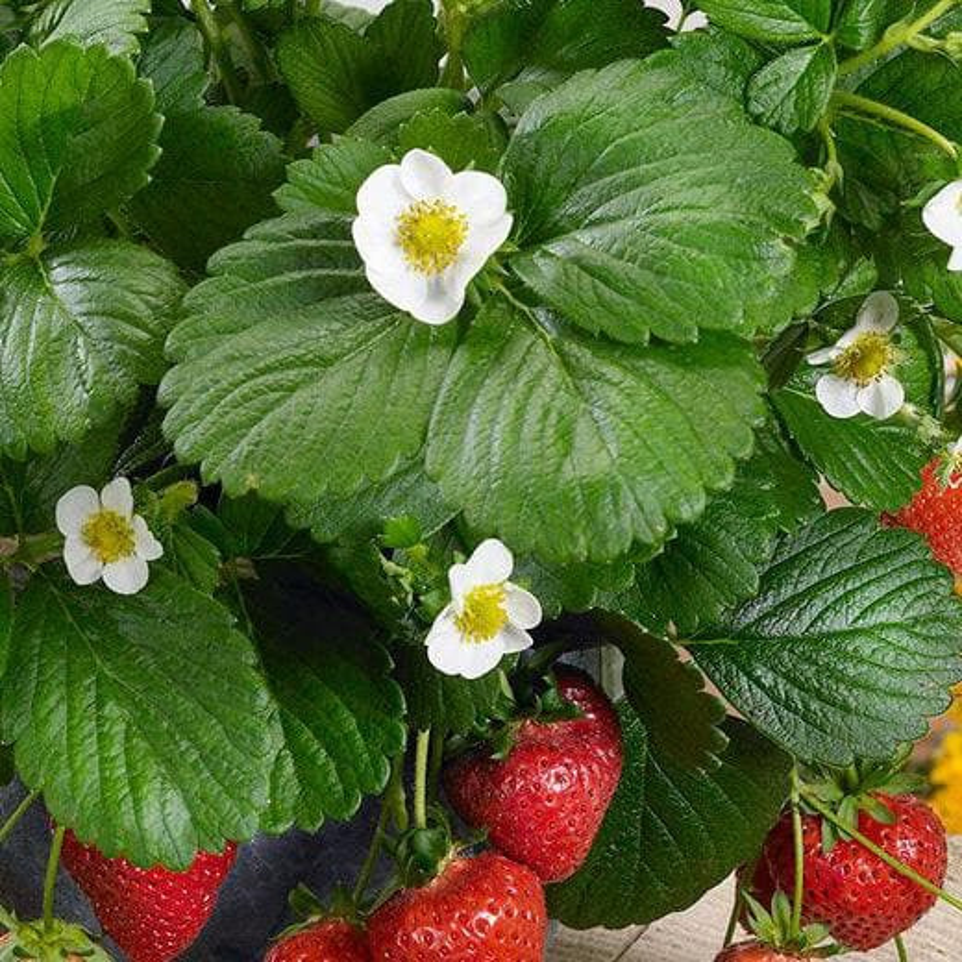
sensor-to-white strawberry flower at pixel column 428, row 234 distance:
50.7 cm
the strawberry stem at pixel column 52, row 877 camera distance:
59.7 cm
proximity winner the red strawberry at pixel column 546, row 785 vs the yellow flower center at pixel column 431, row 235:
The yellow flower center
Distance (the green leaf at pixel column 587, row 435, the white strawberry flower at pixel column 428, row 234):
4.8 cm
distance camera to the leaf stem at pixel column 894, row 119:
56.3 cm
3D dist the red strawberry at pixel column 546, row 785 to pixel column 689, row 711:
3.5 cm
